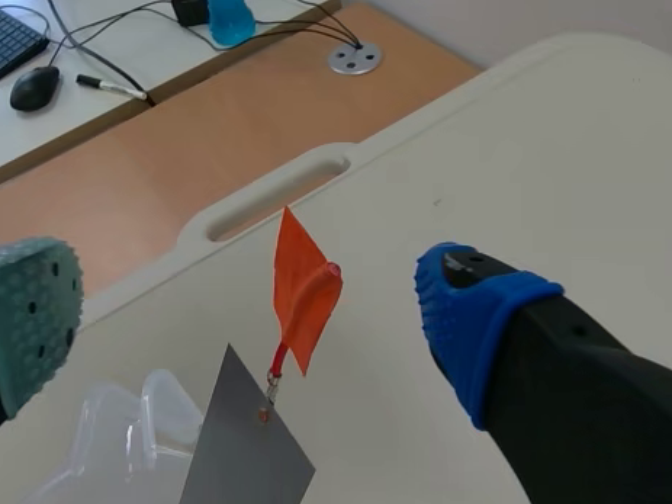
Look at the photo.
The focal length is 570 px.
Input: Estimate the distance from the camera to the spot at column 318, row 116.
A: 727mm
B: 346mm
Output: A
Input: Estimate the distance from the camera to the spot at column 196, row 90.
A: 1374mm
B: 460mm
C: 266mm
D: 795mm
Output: D
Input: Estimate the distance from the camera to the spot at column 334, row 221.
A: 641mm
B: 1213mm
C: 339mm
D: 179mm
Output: C
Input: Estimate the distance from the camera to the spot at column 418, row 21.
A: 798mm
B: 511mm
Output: A
